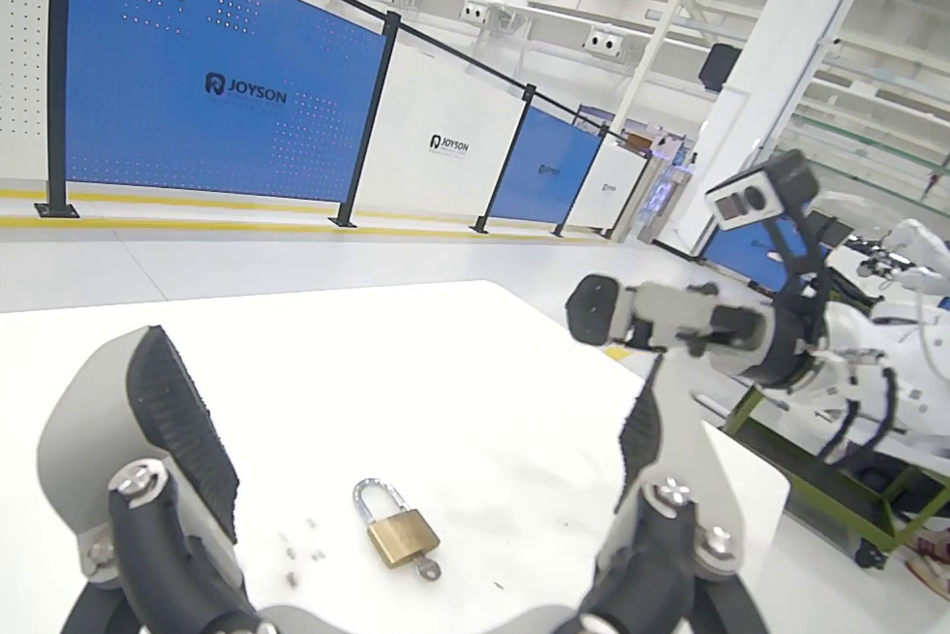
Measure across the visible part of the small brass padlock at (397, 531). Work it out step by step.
True span ~ 9.5 cm
Edges: (361, 481), (434, 580)
Apparent span = sqrt((434 - 361)**2 + (580 - 481)**2) = 123 px
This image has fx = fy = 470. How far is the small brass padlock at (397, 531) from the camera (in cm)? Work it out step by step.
Distance = focal length * true span / apparent span = 470 * 9.5 / 123 = 36.3 cm
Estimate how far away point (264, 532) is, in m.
0.31
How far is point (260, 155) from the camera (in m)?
2.26
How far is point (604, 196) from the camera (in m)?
4.97
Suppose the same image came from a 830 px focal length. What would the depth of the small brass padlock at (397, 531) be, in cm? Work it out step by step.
Distance = focal length * true span / apparent span = 830 * 9.5 / 123 = 64.1 cm
